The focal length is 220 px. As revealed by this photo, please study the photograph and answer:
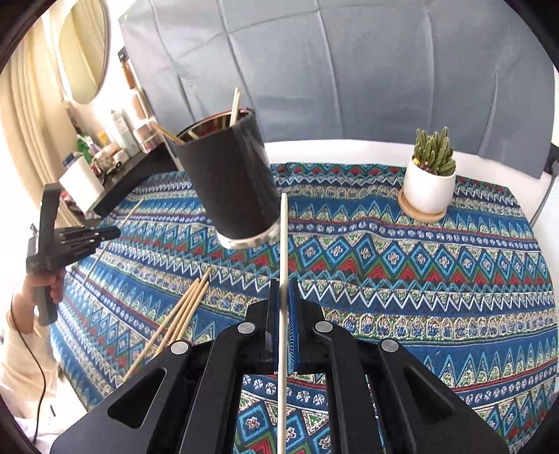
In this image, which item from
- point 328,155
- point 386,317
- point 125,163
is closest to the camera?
point 386,317

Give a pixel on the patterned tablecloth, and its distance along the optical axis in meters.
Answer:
(419, 279), 0.202 meters

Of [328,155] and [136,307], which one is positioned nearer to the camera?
[136,307]

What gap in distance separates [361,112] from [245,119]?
0.300m

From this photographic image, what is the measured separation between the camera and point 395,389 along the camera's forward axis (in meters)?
0.043

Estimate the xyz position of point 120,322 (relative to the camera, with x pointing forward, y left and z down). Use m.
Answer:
(0.246, 0.248, 0.141)

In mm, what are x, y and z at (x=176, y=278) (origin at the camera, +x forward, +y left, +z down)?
(284, 149, 66)

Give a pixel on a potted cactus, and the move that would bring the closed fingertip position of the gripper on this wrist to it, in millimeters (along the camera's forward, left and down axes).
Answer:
[432,174], offset (77, -185, -107)

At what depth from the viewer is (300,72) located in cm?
35.0

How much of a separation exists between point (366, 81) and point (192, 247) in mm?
442

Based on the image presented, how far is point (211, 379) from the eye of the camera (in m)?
0.050

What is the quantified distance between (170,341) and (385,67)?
1.824 ft

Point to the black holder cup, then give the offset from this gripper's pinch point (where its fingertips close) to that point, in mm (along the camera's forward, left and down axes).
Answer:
[231, 181], offset (100, 54, -93)

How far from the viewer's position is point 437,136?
0.196 m

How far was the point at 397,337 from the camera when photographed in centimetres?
16.9

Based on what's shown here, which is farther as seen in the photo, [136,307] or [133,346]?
[136,307]

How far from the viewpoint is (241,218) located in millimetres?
269

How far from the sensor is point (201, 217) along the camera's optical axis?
364 millimetres

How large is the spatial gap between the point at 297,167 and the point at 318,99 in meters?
0.161

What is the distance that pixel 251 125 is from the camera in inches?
8.32
